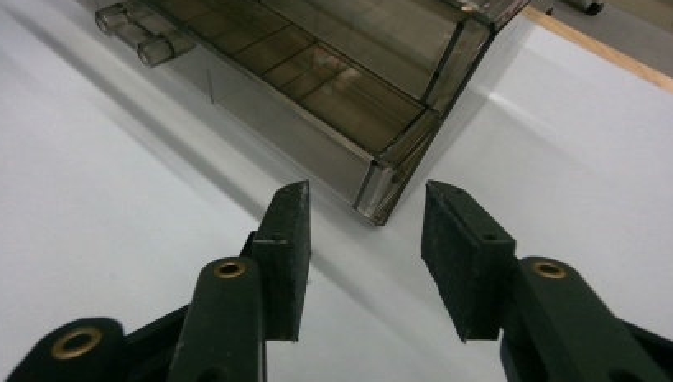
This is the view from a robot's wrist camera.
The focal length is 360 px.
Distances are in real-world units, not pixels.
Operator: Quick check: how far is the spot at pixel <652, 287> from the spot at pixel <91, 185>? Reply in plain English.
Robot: It comes to 10.5 in.
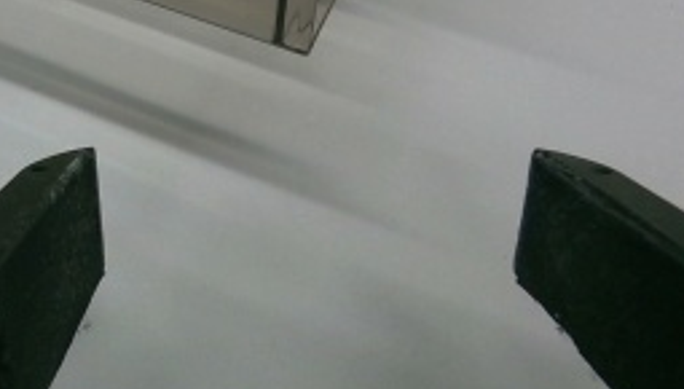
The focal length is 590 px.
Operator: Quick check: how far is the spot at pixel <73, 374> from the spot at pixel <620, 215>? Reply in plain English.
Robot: It comes to 3.7 in.
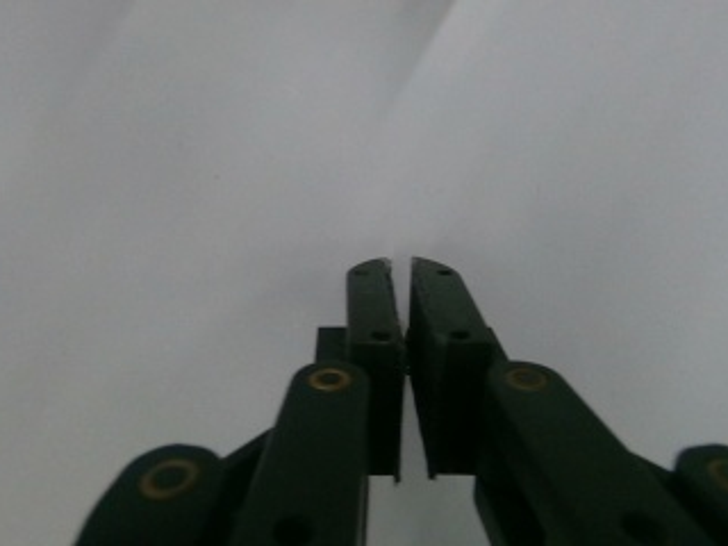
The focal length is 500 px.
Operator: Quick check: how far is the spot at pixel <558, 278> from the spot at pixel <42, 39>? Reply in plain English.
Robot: It comes to 5.8 in.
